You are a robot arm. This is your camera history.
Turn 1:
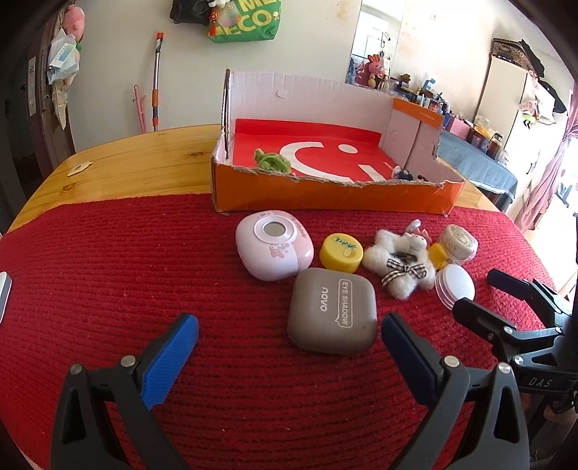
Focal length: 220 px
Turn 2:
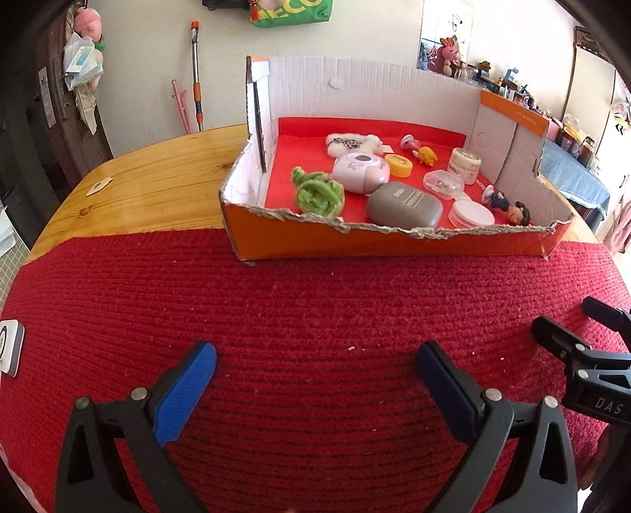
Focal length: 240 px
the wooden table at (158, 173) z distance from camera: 24.5 cm
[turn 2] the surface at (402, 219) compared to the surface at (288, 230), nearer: the surface at (288, 230)
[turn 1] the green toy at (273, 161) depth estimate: 18.0 cm
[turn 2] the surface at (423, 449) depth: 8.1 cm
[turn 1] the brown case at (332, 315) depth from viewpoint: 10.8 cm
